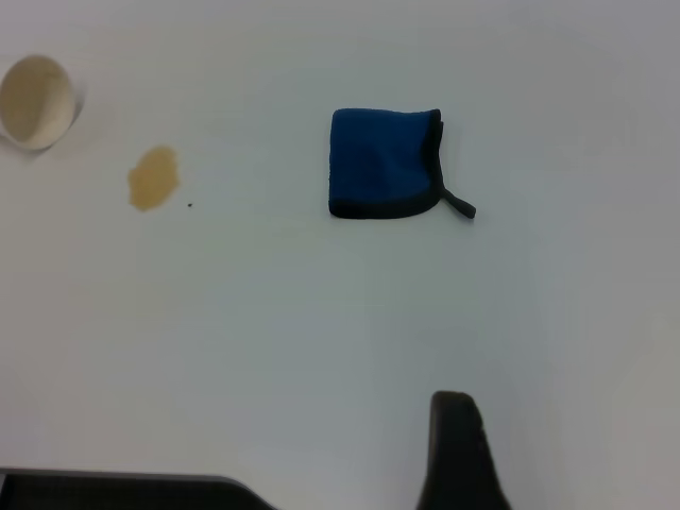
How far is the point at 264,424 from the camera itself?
0.484 meters

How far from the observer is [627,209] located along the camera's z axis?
0.573 m

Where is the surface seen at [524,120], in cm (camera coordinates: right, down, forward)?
(18.6, -13.7, 63.5)

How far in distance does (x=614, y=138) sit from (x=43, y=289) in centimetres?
53.6

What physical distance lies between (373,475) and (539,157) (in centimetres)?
33.3

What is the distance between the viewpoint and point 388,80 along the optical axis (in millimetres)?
674

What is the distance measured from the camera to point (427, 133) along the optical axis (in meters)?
0.614

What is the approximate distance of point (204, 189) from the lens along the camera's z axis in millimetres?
608

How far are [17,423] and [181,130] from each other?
0.310 metres

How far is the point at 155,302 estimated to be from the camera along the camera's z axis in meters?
0.545

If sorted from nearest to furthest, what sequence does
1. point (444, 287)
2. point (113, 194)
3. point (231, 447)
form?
point (231, 447), point (444, 287), point (113, 194)

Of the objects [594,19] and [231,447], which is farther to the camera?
[594,19]

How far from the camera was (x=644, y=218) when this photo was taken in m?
0.567

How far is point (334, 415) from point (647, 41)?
0.519 m

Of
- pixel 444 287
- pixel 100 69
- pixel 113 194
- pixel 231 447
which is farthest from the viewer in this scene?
pixel 100 69

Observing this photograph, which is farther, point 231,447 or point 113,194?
point 113,194

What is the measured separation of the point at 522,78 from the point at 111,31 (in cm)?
45.5

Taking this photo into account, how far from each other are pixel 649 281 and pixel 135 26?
0.596 meters

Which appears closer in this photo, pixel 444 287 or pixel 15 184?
pixel 444 287

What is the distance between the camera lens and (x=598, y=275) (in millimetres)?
538

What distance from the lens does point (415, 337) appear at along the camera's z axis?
516 mm

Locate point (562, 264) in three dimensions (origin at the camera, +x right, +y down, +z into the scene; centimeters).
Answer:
(19.2, 0.3, 54.6)

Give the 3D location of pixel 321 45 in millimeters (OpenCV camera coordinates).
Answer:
(-14, -235, 708)
